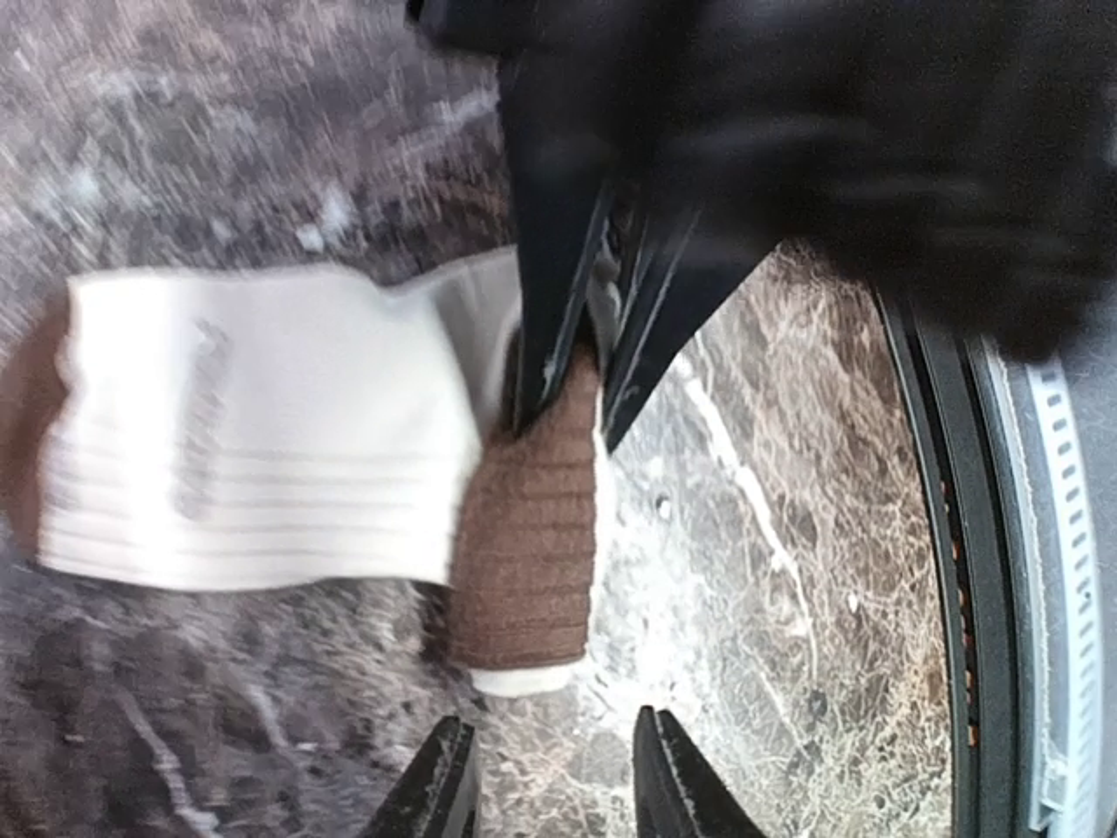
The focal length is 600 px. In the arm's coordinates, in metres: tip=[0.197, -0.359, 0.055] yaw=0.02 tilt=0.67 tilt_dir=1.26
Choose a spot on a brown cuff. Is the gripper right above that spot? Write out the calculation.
Brown cuff: pixel (520, 576)
Going straight down, the gripper lands at: (525, 701)
Gap right in the image ≈ -0.001 m
Gap up in the image ≈ 0.027 m
Image right, in the arm's axes = (cos(yaw), sin(yaw)) = (cos(0.02), sin(0.02)) = (1.000, 0.020)
Image up, in the arm's axes = (-sin(yaw), cos(yaw)) = (-0.020, 1.000)
Move = gap right · image right + gap up · image up = -0.001 · (1.000, 0.020) + 0.027 · (-0.020, 1.000) = (-0.002, 0.027) m
New position = tip + move = (0.197, -0.359) + (-0.002, 0.027) = (0.195, -0.332) m
Distance to move = √((-0.002)² + 0.027²) = 0.027 m
Lined up (within 0.02 m)? 0.027 ≥ 0.02, so no
